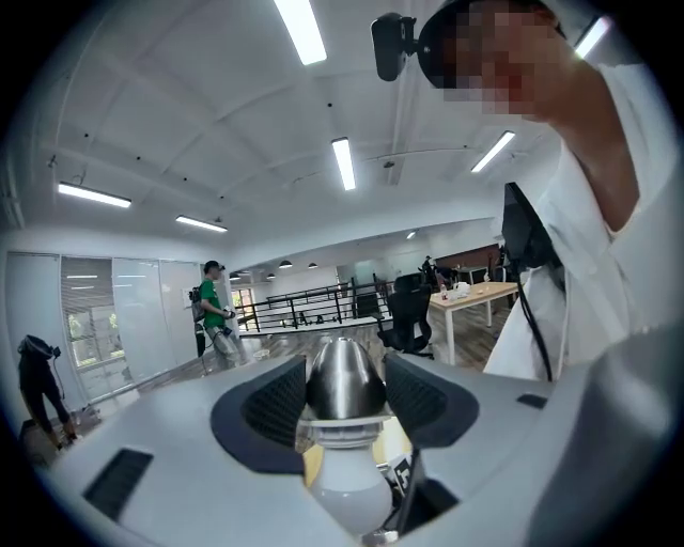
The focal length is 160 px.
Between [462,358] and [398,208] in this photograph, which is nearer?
[462,358]

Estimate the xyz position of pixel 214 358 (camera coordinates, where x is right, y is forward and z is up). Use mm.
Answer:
(-2865, 2762, -1853)

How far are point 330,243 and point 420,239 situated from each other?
2840 mm

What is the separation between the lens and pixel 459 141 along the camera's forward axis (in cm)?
232.0

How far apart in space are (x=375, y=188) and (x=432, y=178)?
5.217ft

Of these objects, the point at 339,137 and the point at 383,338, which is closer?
the point at 383,338

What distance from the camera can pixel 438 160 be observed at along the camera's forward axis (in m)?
2.970

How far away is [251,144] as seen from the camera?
217.2 cm

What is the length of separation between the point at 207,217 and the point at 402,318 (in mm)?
5212

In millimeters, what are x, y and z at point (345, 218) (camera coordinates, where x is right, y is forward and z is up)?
(46, 3996, 1447)

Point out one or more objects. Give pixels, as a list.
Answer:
- fragile bulb (347, 486)

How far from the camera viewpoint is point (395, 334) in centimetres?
161.7

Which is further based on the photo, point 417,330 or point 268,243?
point 268,243

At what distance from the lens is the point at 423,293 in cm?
153.8

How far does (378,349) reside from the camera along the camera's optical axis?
2471 millimetres

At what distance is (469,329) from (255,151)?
16.381ft

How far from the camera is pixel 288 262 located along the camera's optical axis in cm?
511.2

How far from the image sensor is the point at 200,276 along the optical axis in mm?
3420
